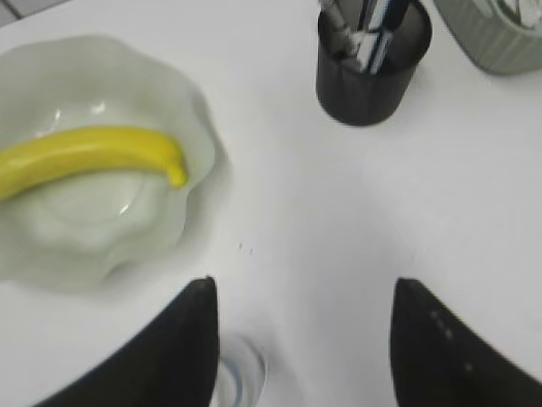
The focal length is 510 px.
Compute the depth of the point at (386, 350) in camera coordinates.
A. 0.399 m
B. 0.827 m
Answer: A. 0.399 m
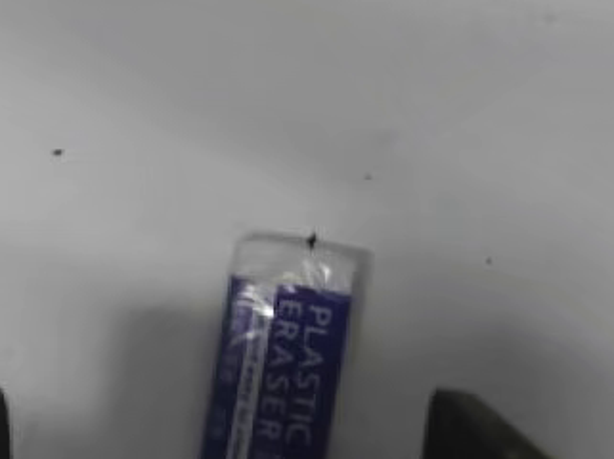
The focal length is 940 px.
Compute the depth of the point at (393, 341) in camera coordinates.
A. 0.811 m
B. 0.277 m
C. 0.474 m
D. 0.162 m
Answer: D. 0.162 m
